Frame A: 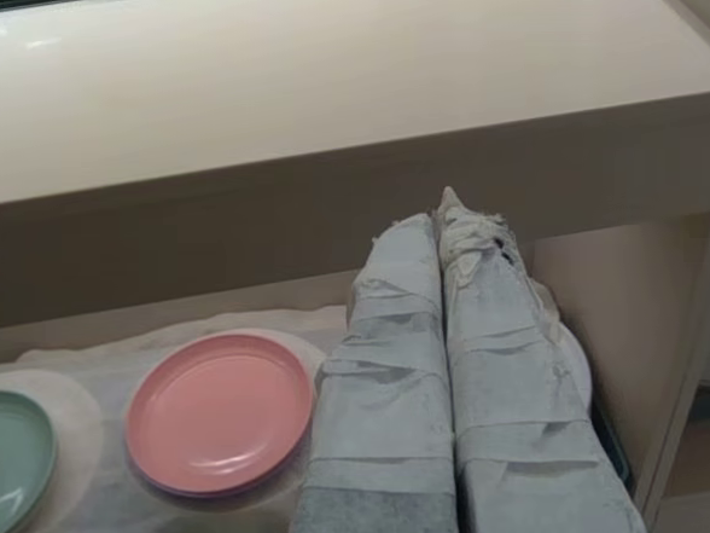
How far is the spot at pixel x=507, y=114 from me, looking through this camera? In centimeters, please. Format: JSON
{"value_cm": 43.2}
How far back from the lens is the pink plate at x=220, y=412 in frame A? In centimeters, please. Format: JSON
{"value_cm": 79.6}
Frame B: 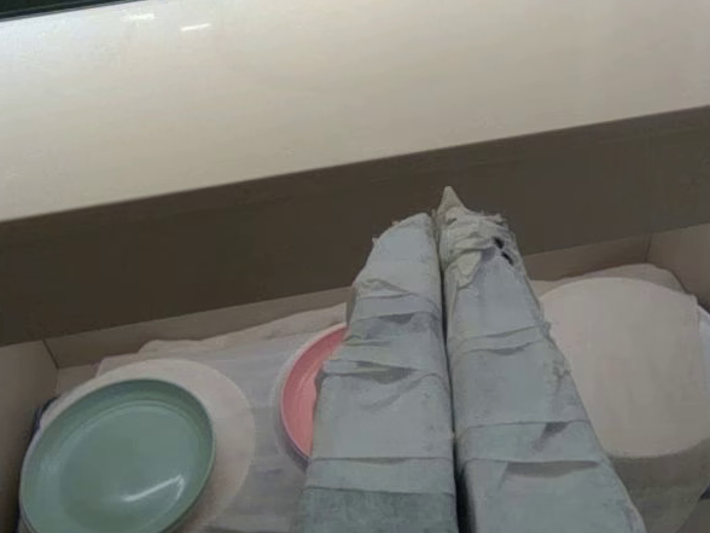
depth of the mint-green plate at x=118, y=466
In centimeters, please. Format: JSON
{"value_cm": 76.2}
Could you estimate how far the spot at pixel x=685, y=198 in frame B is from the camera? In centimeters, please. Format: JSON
{"value_cm": 47.4}
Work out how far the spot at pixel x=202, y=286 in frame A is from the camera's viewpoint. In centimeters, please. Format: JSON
{"value_cm": 47.7}
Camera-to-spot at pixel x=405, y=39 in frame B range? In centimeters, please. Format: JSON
{"value_cm": 51.3}
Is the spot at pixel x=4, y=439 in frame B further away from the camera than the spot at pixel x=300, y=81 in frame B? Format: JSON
{"value": true}
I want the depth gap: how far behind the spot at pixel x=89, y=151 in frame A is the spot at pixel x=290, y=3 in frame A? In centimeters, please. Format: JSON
{"value_cm": 12.3}
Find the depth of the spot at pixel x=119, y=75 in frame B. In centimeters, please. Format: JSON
{"value_cm": 51.5}
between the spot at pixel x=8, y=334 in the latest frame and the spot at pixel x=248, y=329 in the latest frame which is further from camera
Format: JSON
{"value": "spot at pixel x=248, y=329 in the latest frame"}
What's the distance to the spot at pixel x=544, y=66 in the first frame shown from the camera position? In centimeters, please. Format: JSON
{"value_cm": 46.9}
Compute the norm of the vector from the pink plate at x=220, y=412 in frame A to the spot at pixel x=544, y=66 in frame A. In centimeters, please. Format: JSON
{"value_cm": 49.4}
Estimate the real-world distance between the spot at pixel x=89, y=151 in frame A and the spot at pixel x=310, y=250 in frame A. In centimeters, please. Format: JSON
{"value_cm": 13.9}
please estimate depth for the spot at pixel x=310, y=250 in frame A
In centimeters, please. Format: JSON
{"value_cm": 47.3}
